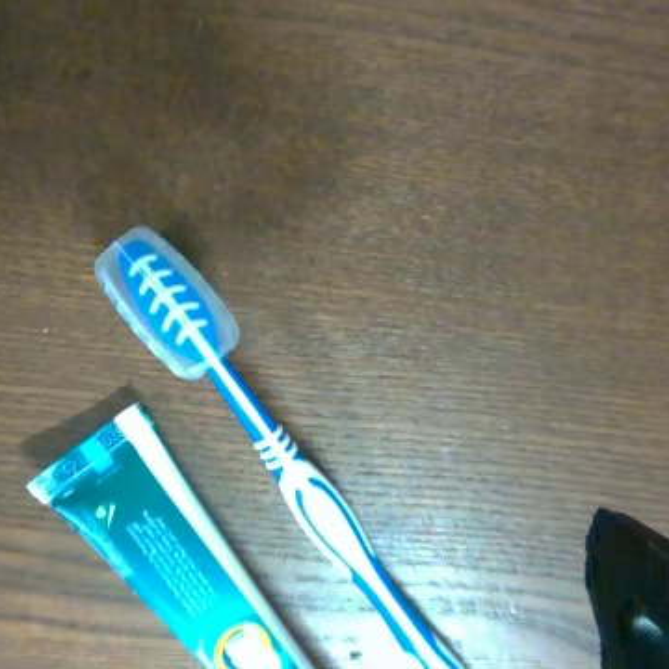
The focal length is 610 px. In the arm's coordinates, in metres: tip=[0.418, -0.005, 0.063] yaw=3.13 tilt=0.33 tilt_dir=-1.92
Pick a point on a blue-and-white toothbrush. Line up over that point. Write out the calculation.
Blue-and-white toothbrush: pixel (170, 305)
Going straight down, the gripper lands at: (224, 430)
Gap right in the picture ~ -0.014 m
Gap up in the picture ~ 0.036 m
Picture right, in the arm's axes = (cos(yaw), sin(yaw)) = (cos(3.13), sin(3.13)) = (-1.000, 0.012)
Picture up, in the arm's axes = (-sin(yaw), cos(yaw)) = (-0.012, -1.000)
Move = gap right * picture right + gap up * picture up = -0.014 * (-1.000, 0.012) + 0.036 * (-0.012, -1.000) = (0.014, -0.036) m
Target = tip + move = (0.418, -0.005) + (0.014, -0.036) = (0.432, -0.041) m
Distance to move = sqrt(0.014**2 + (-0.036)**2) = 0.039 m
Lined up before the move (within 0.02 m)? 0.039 >= 0.02, so no
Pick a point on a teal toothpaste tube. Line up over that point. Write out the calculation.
Teal toothpaste tube: pixel (116, 489)
Going straight down, the gripper lands at: (224, 430)
Gap right in the picture ~ -0.029 m
Gap up in the picture ~ -0.012 m
Picture right, in the arm's axes = (cos(yaw), sin(yaw)) = (cos(3.13), sin(3.13)) = (-1.000, 0.012)
Picture up, in the arm's axes = (-sin(yaw), cos(yaw)) = (-0.012, -1.000)
Move = gap right * picture right + gap up * picture up = -0.029 * (-1.000, 0.012) + (-0.012) * (-0.012, -1.000) = (0.029, 0.012) m
Target = tip + move = (0.418, -0.005) + (0.029, 0.012) = (0.447, 0.007) m
Distance to move = sqrt(0.029**2 + 0.012**2) = 0.031 m
Lined up before the move (within 0.02 m)? 0.031 >= 0.02, so no
